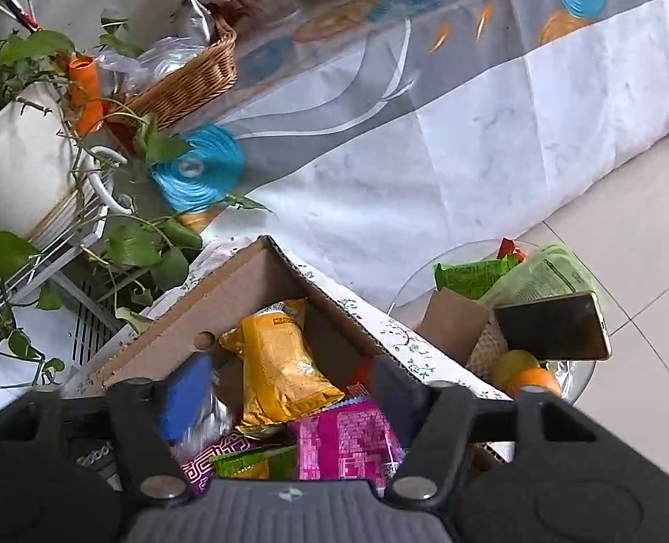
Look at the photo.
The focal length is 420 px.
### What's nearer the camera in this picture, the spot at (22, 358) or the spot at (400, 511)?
The spot at (400, 511) sits closer.

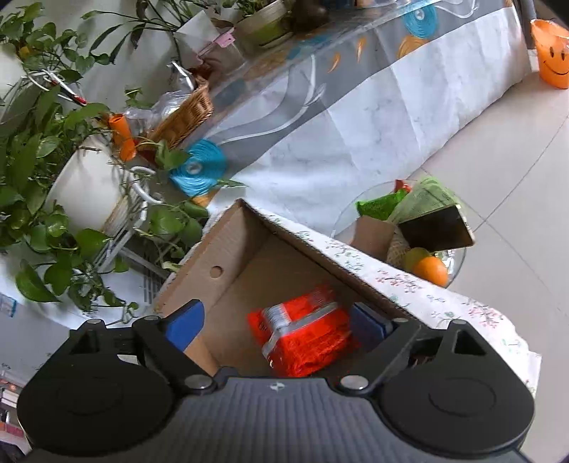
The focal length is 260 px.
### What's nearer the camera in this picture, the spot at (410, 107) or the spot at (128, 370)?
The spot at (128, 370) sits closer.

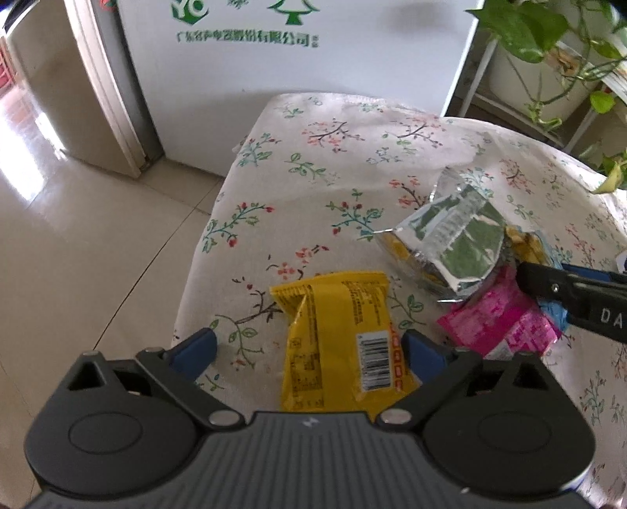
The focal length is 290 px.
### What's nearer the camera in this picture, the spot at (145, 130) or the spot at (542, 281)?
The spot at (542, 281) sits closer.

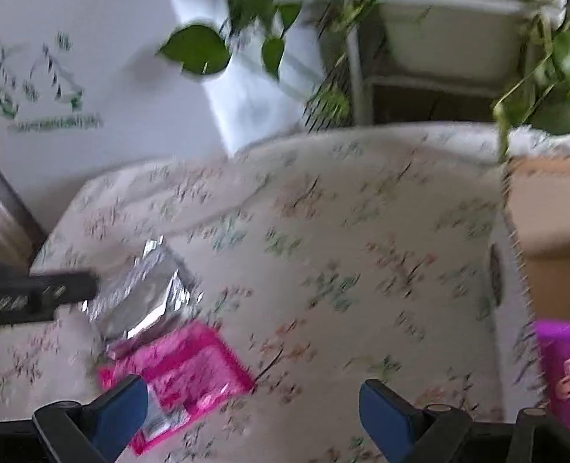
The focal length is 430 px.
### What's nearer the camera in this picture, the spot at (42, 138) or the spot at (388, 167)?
The spot at (388, 167) sits closer.

